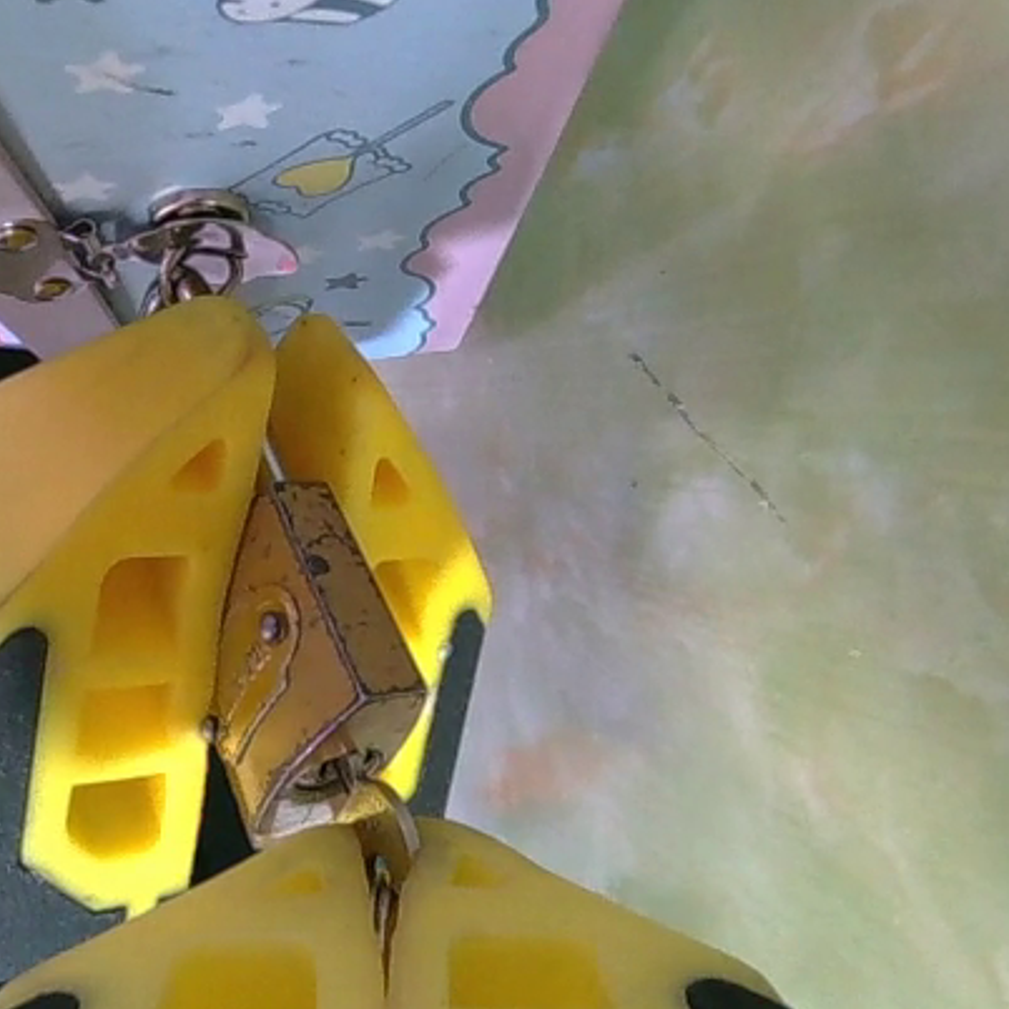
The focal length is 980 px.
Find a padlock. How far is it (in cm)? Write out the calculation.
Location: (307, 656)
Edge pixels: (243, 527), (356, 804)
Size in the image = sqrt((356 - 243)^2 + (804 - 527)^2) = 299 px
Real size ≈ 2.9 cm
Distance from the camera = focal length * real size / size in the image = 980 * 2.9 / 299 = 9.5 cm
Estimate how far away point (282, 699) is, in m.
0.092
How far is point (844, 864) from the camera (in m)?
0.114
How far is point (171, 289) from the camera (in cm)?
12.4
